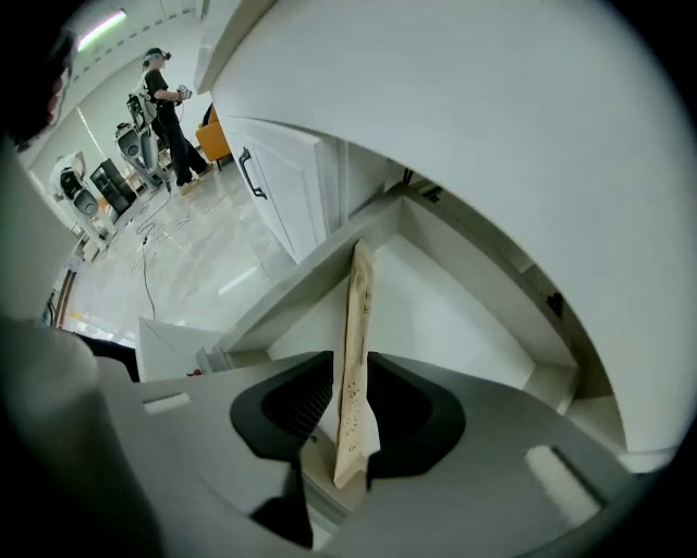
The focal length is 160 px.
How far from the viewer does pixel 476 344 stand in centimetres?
15.6

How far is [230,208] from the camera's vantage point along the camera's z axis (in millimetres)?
1050

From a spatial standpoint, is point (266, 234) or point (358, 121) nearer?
point (358, 121)

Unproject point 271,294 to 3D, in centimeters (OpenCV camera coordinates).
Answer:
(-7.0, 1.8, 13.9)

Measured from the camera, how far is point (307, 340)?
0.180 metres

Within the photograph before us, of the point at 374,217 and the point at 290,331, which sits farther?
the point at 290,331

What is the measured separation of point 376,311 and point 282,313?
101 millimetres

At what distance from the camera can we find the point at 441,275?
0.187m

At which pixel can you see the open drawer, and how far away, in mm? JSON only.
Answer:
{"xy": [469, 328], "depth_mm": 163}

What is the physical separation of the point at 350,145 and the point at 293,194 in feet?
0.385

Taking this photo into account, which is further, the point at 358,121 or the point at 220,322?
the point at 220,322

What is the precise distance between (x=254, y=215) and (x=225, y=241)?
255mm

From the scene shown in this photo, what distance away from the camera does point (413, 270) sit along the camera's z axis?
19.2 centimetres

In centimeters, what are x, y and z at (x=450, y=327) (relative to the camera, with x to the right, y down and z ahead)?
(11.5, 6.1, 16.7)

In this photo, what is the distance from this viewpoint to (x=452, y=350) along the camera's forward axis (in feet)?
0.522

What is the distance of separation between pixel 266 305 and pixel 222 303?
78.4 cm

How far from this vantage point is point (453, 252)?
0.525ft

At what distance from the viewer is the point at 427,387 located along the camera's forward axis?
6.1 centimetres
